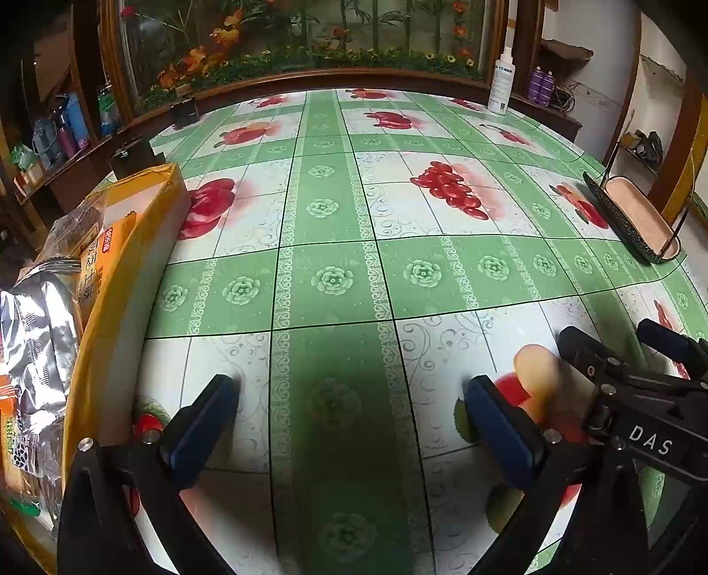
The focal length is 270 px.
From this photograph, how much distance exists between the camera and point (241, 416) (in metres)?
0.105

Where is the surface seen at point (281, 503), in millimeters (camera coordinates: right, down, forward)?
(-28, 83, 84)

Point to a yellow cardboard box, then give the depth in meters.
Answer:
[146, 212], 0.125 meters

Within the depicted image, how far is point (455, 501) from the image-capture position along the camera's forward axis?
0.083m

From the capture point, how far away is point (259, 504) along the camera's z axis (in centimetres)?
8.2

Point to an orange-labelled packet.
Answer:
(104, 261)

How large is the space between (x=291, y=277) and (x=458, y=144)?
27.9cm

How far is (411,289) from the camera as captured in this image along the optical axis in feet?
0.482

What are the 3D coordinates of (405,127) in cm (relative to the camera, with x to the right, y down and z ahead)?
(7.4, -23.2, 31.4)

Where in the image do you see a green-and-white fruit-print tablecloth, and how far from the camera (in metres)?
[336,248], 0.166 metres

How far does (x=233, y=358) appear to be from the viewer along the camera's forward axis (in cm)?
12.3

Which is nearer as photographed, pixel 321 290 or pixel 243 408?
pixel 243 408

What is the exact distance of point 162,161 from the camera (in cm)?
25.6

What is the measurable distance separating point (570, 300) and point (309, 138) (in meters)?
0.308

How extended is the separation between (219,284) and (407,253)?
116mm

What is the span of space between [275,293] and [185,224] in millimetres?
119

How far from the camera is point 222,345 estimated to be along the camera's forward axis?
0.414ft

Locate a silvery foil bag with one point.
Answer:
(40,327)

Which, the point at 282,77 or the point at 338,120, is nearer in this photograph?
the point at 338,120

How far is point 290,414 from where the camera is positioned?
0.107 m

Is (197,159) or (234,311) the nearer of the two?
(234,311)
